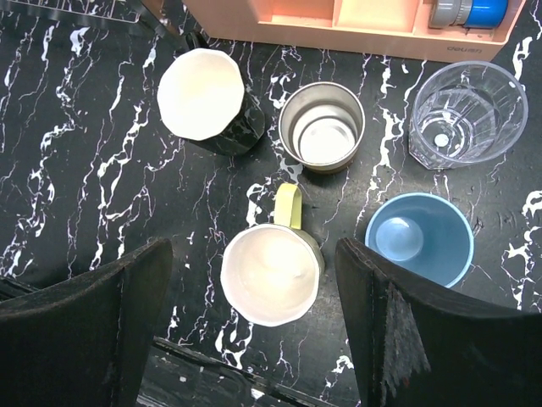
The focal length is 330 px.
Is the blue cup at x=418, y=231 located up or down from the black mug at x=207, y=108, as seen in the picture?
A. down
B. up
A. down
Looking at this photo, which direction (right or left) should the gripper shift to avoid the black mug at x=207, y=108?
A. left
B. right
B. right
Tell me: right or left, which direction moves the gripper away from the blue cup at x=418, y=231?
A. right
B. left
B. left
